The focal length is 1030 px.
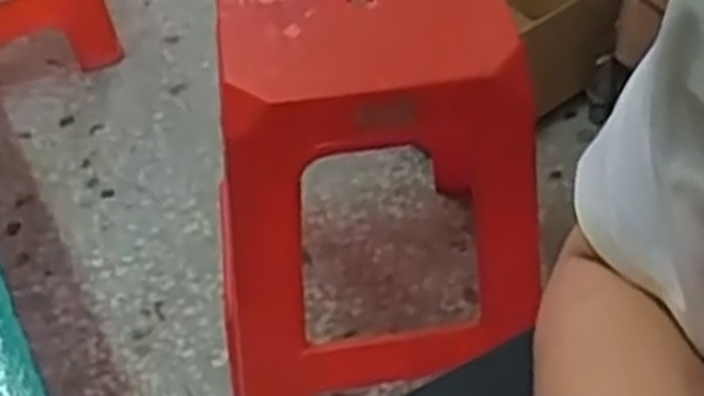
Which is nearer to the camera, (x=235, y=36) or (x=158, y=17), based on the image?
(x=235, y=36)

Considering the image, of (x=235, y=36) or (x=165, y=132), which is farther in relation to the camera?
(x=165, y=132)

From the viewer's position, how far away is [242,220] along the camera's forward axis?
3.129 ft

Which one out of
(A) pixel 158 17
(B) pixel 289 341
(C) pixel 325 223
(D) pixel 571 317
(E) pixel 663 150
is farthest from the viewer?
(A) pixel 158 17

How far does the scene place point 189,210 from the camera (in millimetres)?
1443

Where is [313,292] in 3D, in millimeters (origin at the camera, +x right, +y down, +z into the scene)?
(-50, 121, 1332)

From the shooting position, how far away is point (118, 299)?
1355 mm

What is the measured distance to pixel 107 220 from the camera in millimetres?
1456

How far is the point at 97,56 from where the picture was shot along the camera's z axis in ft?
5.782

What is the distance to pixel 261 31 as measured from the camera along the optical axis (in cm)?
94.0

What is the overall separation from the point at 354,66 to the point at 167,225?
1.992 ft

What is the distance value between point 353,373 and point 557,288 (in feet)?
2.290

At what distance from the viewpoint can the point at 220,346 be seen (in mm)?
1297

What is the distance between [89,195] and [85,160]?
0.076 meters

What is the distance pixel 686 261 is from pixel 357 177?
1126 millimetres

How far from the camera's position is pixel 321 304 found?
132.2 centimetres

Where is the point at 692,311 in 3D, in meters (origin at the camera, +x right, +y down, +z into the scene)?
(0.119, 0.040, 0.359)

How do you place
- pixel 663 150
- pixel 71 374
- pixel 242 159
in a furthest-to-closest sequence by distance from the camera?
pixel 71 374, pixel 242 159, pixel 663 150

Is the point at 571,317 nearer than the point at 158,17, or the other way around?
the point at 571,317

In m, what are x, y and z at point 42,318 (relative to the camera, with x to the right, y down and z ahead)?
(-0.391, 0.152, 1.328)

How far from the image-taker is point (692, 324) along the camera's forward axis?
365mm

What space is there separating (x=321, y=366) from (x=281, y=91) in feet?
1.106

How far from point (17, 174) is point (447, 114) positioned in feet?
2.688
